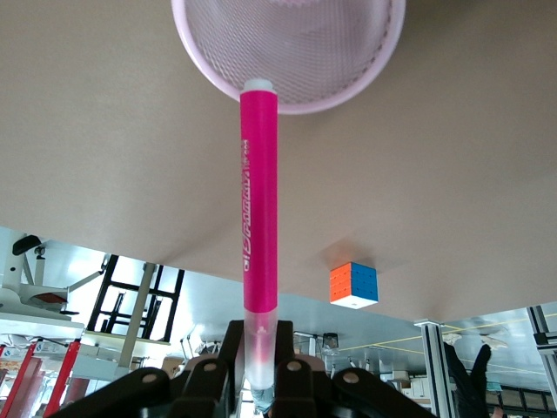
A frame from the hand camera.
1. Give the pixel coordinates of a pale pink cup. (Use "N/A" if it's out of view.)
(287, 51)
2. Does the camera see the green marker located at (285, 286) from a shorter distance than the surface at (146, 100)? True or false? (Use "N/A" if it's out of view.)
N/A
